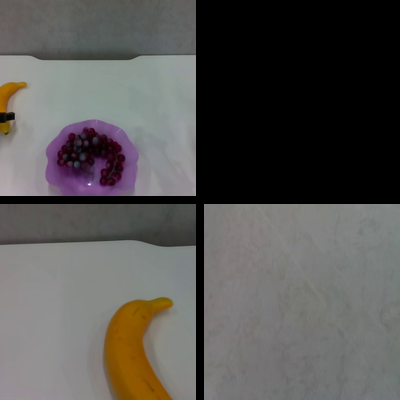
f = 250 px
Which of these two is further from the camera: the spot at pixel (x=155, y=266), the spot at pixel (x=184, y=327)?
The spot at pixel (x=155, y=266).

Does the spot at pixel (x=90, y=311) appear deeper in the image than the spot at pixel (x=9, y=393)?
Yep.

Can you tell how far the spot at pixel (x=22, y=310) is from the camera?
11.8 in.

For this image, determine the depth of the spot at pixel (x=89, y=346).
10.4 in.

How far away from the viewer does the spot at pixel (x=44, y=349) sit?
10.4 in.

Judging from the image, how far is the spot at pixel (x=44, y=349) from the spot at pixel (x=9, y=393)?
2.1 in.

